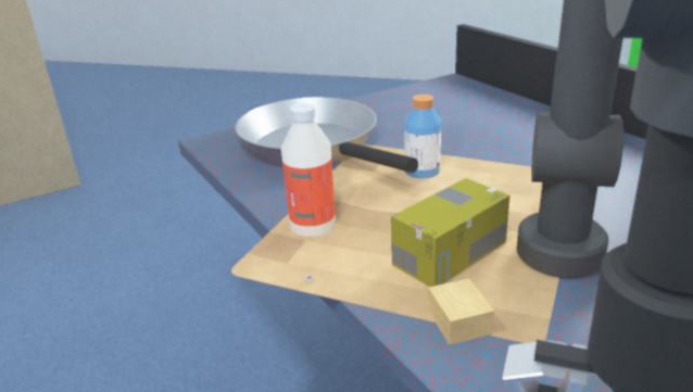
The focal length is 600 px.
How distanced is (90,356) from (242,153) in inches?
31.17

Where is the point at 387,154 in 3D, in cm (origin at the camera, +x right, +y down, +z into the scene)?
(5.7, -5.8, 83.5)

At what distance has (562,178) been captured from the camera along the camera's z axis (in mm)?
628

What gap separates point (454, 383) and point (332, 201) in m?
0.311

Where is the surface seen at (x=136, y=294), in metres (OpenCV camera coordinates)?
(-0.585, 0.276, 1.699)

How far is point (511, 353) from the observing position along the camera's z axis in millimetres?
321

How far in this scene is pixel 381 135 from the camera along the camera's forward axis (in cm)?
106.8

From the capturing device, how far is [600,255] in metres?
0.660

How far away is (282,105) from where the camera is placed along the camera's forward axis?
3.661ft

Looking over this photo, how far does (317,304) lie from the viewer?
5.287ft

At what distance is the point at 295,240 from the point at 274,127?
38.3 centimetres

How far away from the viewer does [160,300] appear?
1670 mm

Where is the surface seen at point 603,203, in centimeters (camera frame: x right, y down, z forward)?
(35.9, 1.1, 81.3)

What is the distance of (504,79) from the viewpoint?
1261mm

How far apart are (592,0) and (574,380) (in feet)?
1.273

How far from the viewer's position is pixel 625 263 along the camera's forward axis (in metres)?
0.268
